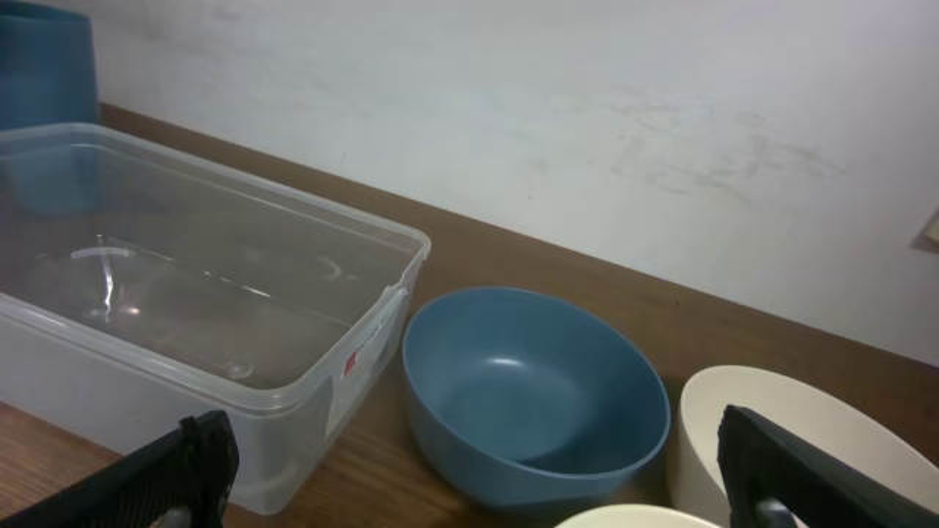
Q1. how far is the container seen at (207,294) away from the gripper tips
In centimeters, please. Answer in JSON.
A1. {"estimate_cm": 36.1}

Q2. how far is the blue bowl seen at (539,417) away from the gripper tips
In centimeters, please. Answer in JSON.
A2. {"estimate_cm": 26.8}

